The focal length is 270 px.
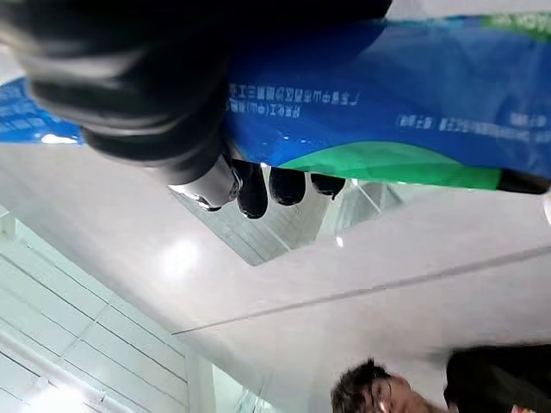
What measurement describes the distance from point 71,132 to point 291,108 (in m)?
0.085

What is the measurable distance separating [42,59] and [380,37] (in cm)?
7.0

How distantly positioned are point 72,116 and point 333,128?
6.2 cm

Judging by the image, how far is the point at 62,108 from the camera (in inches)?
2.22

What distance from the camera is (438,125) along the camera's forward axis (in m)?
0.068

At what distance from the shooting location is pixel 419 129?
0.069 m

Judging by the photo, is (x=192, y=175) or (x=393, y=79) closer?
(x=393, y=79)

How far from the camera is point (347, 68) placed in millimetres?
68

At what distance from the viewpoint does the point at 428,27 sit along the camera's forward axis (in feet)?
0.205

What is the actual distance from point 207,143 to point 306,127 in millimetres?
28

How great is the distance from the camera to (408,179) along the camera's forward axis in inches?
3.23

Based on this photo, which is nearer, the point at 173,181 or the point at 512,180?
the point at 512,180

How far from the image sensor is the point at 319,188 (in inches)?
5.13

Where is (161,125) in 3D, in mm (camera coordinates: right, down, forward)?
(-23, -21, 62)

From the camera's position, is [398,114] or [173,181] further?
[173,181]

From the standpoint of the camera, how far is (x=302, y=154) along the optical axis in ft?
0.261

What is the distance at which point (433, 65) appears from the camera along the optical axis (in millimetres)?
63

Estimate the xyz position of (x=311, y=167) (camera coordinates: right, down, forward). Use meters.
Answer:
(0.015, -0.016, 0.083)

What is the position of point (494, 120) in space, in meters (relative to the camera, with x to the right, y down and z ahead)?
(0.055, -0.024, 0.065)

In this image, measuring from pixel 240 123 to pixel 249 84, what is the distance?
0.035 feet
